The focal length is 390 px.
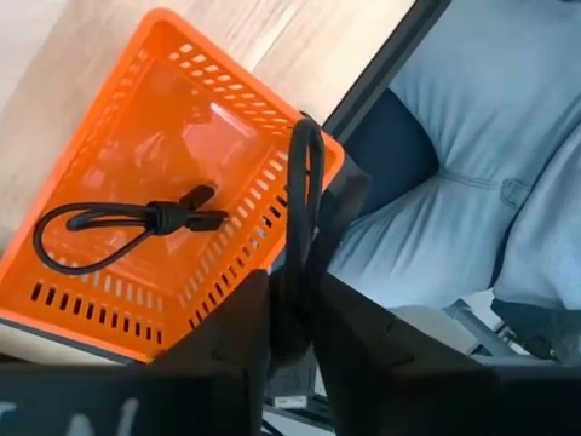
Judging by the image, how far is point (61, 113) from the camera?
0.646ft

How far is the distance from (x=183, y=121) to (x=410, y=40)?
156 millimetres

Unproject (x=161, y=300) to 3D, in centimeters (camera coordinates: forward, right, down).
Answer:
(25.1, -8.5, 5.5)

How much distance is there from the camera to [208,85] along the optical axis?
20.5 centimetres

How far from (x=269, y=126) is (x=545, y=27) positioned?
0.508 metres

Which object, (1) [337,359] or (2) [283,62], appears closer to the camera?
(1) [337,359]

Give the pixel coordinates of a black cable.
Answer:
[304, 182]

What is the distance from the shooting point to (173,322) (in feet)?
0.805

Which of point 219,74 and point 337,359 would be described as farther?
point 219,74

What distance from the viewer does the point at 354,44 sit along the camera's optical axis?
0.811ft

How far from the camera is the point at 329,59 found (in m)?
0.245

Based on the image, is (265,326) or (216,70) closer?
(265,326)

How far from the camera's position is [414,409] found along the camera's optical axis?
0.174ft

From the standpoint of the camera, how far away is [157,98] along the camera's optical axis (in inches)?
8.26

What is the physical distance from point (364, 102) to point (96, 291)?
0.206m

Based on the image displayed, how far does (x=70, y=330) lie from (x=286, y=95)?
18.0cm

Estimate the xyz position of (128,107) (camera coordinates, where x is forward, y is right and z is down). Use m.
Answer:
(0.206, -0.088, -0.060)

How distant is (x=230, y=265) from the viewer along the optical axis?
0.235 metres
